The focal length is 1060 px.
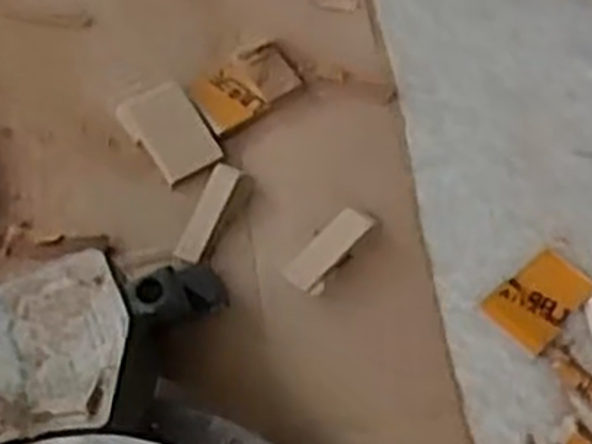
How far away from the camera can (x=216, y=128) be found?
0.716 meters

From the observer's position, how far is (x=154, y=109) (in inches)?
28.36

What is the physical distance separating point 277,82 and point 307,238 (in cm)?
12.3

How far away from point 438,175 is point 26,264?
266mm

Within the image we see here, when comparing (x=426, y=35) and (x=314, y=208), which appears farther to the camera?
(x=426, y=35)

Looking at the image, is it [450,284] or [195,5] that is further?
[195,5]

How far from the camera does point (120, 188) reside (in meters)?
0.699

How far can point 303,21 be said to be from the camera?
0.755m

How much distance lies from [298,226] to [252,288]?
5.0cm

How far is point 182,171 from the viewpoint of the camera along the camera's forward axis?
0.699m

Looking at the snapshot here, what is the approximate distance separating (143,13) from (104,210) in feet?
0.509

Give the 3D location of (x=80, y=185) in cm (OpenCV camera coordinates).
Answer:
(-13.8, -2.3, 70.6)

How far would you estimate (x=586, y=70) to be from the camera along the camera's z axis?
0.718 m

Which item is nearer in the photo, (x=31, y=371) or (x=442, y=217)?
(x=31, y=371)

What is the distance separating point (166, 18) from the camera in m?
0.760

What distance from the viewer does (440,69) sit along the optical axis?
0.732 metres

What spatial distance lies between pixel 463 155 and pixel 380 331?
0.138m

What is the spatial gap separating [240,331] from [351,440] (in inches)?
3.83

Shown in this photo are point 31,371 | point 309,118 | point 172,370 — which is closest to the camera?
point 31,371

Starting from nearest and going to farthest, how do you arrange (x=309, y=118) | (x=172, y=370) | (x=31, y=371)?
1. (x=31, y=371)
2. (x=172, y=370)
3. (x=309, y=118)

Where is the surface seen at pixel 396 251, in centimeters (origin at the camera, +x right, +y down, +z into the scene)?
(6.3, 1.8, 66.2)

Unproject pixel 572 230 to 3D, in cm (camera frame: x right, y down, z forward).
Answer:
(17.4, 0.5, 65.6)

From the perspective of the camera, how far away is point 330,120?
2.351ft
